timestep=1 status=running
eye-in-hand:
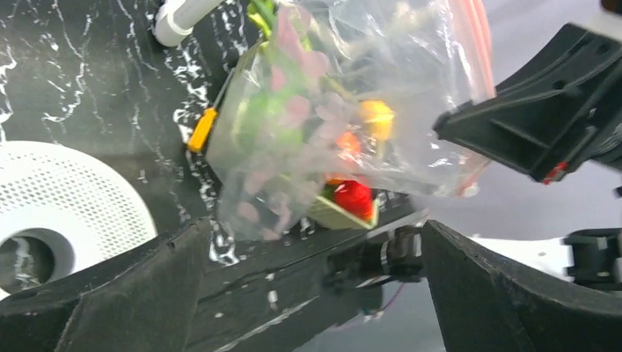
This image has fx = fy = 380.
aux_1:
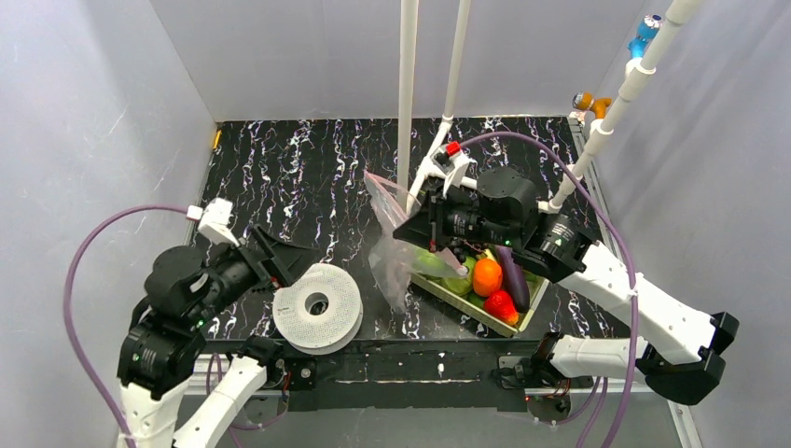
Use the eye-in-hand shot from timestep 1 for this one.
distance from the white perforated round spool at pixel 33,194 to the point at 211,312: 249 mm
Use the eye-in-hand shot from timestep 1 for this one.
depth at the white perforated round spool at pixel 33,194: 311 mm
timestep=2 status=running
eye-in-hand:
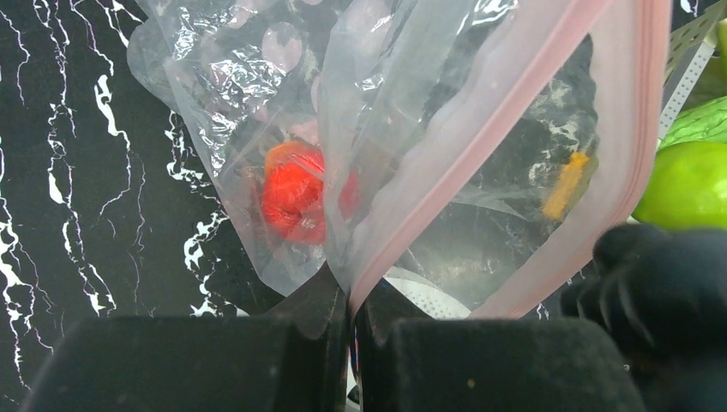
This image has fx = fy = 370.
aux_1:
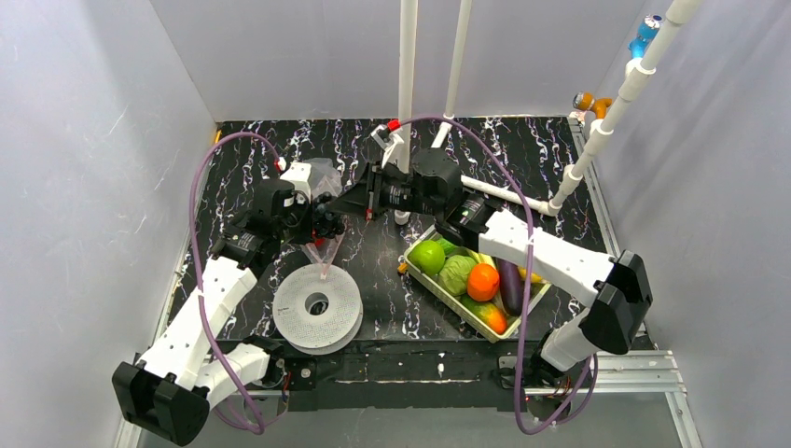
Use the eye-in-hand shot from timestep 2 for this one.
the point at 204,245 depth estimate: 320 mm
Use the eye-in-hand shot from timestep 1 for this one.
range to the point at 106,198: 351 mm
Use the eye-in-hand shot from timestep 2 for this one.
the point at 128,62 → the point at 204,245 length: 169 mm
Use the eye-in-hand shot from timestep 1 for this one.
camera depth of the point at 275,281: 560 mm
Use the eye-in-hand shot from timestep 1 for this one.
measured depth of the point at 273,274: 560 mm
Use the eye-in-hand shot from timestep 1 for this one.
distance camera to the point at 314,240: 639 mm
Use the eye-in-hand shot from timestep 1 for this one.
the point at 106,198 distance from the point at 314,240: 358 mm
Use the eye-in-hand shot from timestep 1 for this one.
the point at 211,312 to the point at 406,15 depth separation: 234 mm
